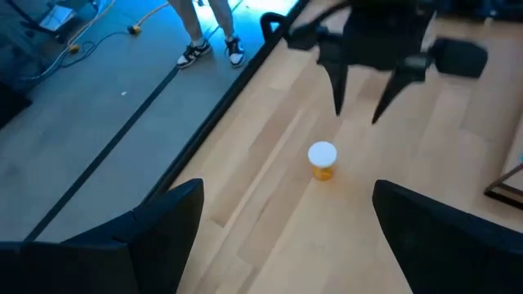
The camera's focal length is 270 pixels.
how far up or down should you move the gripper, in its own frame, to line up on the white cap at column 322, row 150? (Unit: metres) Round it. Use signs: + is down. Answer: +0.09
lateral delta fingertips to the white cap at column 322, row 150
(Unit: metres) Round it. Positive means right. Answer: +0.08
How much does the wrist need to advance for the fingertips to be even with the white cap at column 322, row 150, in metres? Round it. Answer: 0.30
